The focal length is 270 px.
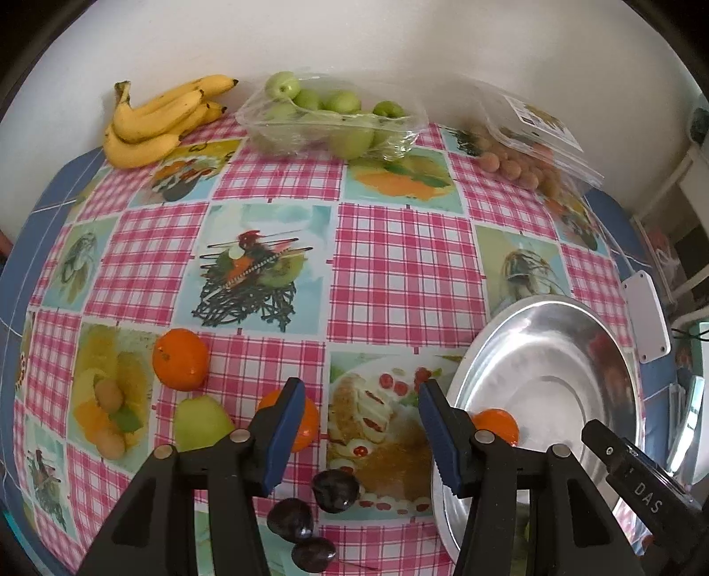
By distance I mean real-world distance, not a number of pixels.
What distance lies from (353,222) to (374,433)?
0.159 metres

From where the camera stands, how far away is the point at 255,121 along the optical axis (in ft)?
0.610

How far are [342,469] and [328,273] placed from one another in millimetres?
134

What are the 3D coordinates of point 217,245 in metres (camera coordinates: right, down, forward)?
(-0.115, -0.054, 0.196)

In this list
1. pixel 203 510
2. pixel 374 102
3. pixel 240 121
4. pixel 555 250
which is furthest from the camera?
pixel 374 102

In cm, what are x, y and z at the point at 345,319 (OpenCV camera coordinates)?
(-0.9, 0.5, 18.4)

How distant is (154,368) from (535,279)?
310 millimetres

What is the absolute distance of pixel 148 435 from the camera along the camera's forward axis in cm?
13.6

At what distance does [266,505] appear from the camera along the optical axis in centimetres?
13.2

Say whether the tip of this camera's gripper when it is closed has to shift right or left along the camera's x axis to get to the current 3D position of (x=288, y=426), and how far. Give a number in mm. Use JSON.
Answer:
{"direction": "left", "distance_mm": 22}

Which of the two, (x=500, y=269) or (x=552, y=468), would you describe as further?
(x=500, y=269)

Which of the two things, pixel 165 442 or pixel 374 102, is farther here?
pixel 374 102

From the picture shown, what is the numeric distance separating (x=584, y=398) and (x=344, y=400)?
215 millimetres

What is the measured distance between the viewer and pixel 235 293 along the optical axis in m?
0.183

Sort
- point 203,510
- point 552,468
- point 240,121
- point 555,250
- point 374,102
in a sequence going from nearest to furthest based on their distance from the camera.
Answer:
1. point 552,468
2. point 203,510
3. point 240,121
4. point 555,250
5. point 374,102

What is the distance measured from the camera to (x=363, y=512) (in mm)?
136

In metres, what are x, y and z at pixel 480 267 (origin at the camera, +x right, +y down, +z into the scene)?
(0.102, -0.037, 0.211)

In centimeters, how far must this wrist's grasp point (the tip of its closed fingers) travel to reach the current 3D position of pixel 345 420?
4.4

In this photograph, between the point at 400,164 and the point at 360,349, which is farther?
the point at 400,164

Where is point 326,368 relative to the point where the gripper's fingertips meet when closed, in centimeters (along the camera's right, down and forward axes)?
(-2.0, 0.2, 3.9)

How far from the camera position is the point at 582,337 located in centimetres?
18.2

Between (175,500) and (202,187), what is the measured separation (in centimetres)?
26.9

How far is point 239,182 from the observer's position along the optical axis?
0.222m

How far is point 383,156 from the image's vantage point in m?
0.227

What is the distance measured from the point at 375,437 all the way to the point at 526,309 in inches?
5.24

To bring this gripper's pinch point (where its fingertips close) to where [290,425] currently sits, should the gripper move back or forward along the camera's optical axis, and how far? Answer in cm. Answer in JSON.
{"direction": "back", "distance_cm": 4.9}

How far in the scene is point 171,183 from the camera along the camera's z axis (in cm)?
21.9
